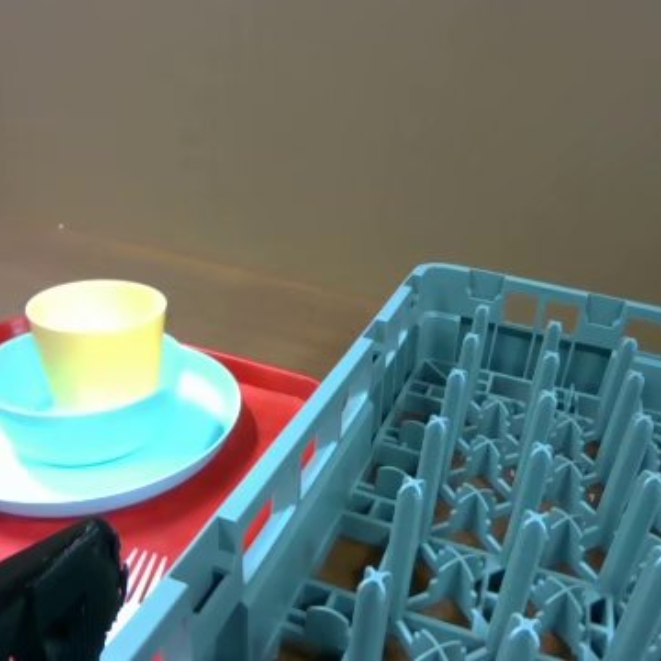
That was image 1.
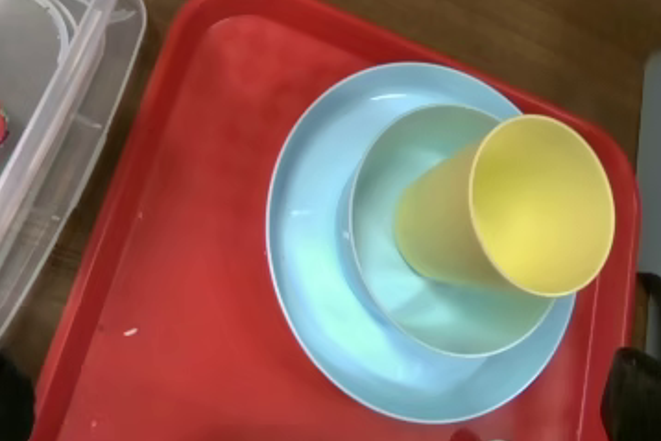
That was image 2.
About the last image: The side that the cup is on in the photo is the right.
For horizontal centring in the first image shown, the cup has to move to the right.
